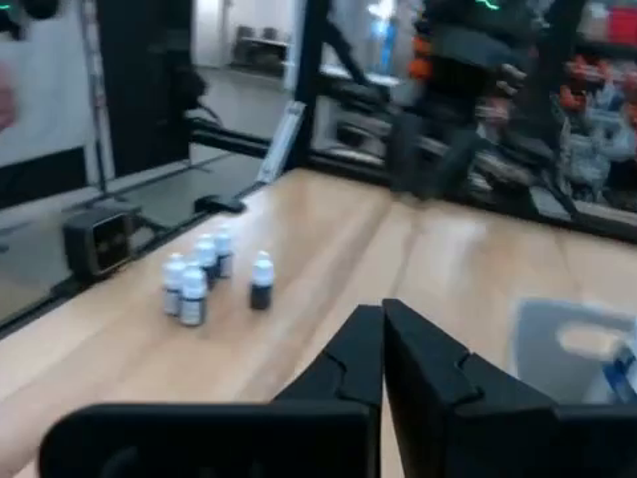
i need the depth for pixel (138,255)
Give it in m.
Depth: 0.408 meters.
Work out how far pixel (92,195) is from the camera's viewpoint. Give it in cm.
Estimated at 256.9 centimeters.
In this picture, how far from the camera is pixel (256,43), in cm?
Somewhere near 424.5 centimeters.
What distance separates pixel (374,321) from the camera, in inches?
I'd estimate 3.5 inches.
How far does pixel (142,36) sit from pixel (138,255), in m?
The distance is about 2.690 meters.
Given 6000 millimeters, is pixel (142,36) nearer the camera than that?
Yep.
